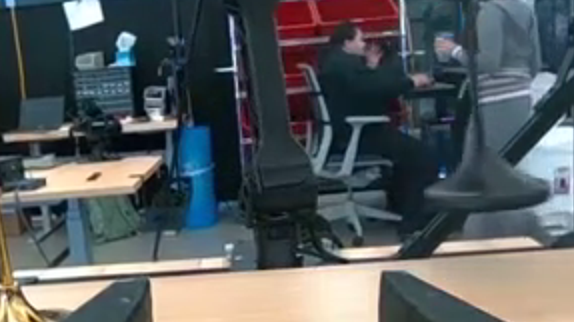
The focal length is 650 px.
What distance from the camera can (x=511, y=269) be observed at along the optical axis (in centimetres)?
37.3

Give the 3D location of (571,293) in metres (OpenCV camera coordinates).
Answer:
(0.138, 0.066, 0.333)

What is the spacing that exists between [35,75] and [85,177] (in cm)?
265.5

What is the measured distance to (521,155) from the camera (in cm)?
76.2

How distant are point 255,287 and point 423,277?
0.09 metres

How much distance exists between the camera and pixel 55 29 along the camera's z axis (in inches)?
180.51

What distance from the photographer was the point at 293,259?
76.7 cm

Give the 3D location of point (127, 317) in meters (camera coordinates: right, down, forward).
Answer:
(-0.021, 0.021, 0.084)

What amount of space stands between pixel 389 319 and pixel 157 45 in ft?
15.48

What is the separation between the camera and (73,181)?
2195 mm

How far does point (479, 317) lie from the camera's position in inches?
3.51

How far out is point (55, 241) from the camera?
10.437ft

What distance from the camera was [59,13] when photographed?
4.59 m

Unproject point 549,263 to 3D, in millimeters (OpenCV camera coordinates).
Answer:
(146, 58, 383)

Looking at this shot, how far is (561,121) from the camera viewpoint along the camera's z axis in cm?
80.4
